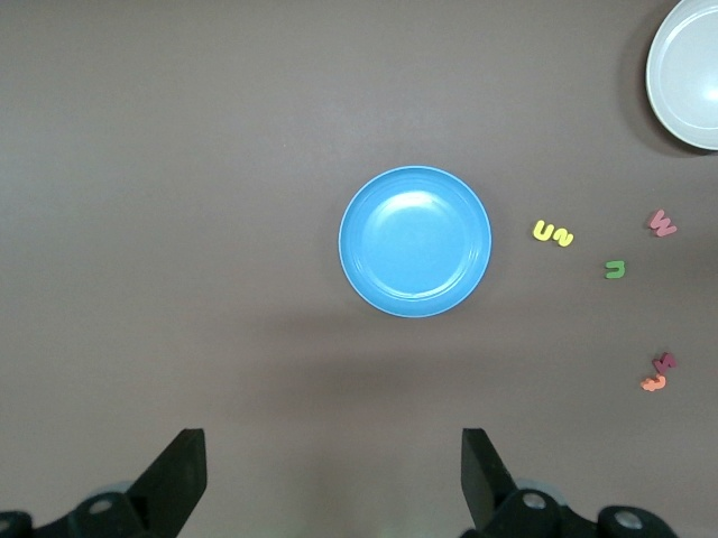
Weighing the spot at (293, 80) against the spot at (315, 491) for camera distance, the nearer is the spot at (293, 80).
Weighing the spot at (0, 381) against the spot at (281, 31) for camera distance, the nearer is the spot at (281, 31).
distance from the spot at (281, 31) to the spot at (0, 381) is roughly 64.7 centimeters
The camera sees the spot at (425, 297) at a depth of 58.4 centimeters.
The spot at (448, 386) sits 61.5 centimeters from the camera.
